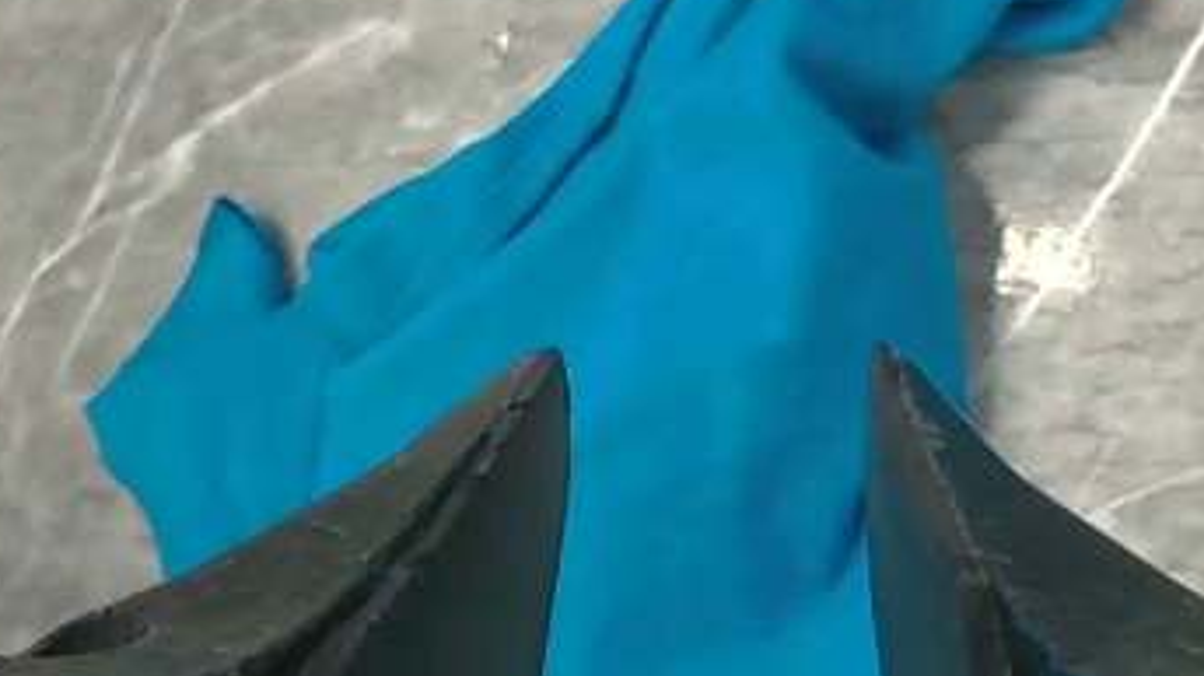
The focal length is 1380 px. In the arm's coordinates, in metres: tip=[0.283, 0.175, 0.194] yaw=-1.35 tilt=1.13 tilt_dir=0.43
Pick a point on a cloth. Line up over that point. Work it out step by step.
Cloth: at (712, 211)
Going straight down, the gripper lands at: (1068, 455)
Gap right in the image: about -0.061 m
Gap up in the image: about 0.049 m
Image right, in the arm's axes = (cos(yaw), sin(yaw)) = (cos(-1.35), sin(-1.35)) = (0.219, -0.976)
Image up, in the arm's axes = (-sin(yaw), cos(yaw)) = (0.976, 0.219)
Move = gap right * image right + gap up * image up = -0.061 * (0.219, -0.976) + 0.049 * (0.976, 0.219) = (0.034, 0.070) m
Goal = tip + move = (0.283, 0.175) + (0.034, 0.070) = (0.317, 0.245) m
Distance to move = sqrt(0.034^2 + 0.070^2) = 0.078 m
Lined up to begin with (within 0.02 m)? 0.078 >= 0.02, so no
